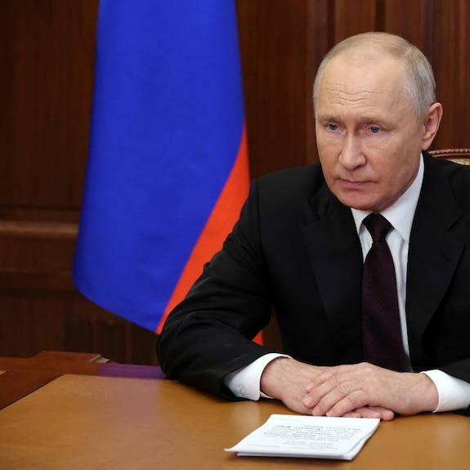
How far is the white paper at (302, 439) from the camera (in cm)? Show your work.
Endpoints: (225, 450), (379, 420)
Real span ~ 18.9 cm
Span in the image = sqrt((379 - 225)**2 + (450 - 420)**2) = 157 px
Focal length ~ 2660 px
Distance from the camera = focal length * real span / span in the image = 2660 * 18.9 / 157 = 320.2 cm
